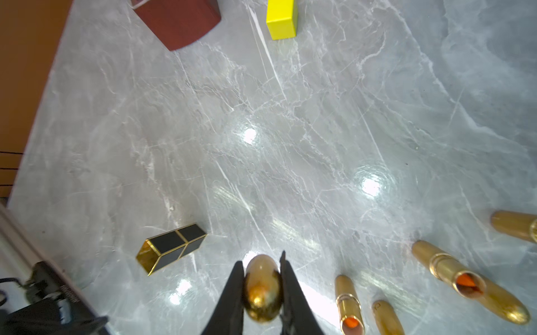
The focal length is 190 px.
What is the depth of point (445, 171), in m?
0.172
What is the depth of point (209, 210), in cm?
24.5
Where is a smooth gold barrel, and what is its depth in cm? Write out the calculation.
Pixel: (349, 308)
Opposite edges: (337, 307), (359, 303)
Size in pixels = √((359 − 337)² + (307 − 303)²) = 22 px
Physical size ≈ 1.8 cm
Depth = focal length × physical size ÷ size in pixels = 190 × 1.8 ÷ 22 = 15.5 cm
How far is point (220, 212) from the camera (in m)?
0.240
